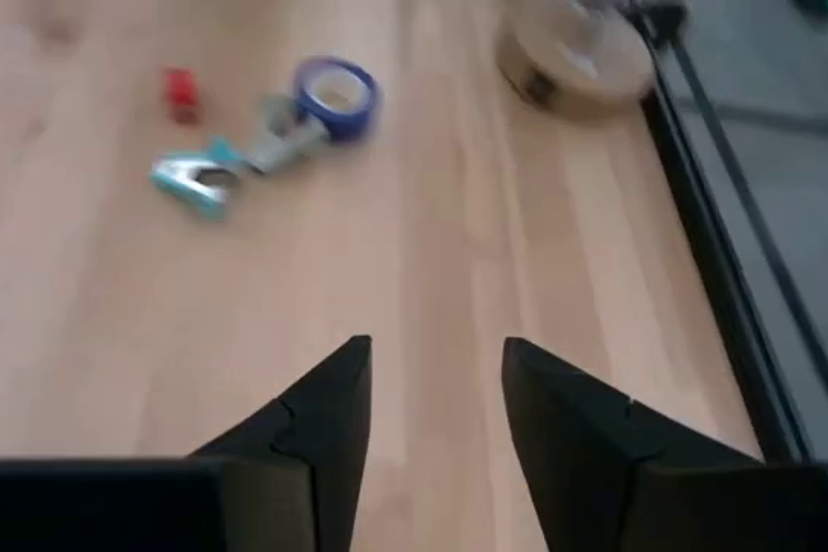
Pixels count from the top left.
Question: How far does the blue roll located at [333, 92] sit from the gripper fingertips?
Answer: 293 mm

Question: Find the offset of the remover located at [206, 172] from the fingertip point, expressed in the gripper frame.
Answer: Left: 129 mm, up: 6 mm, forward: 219 mm

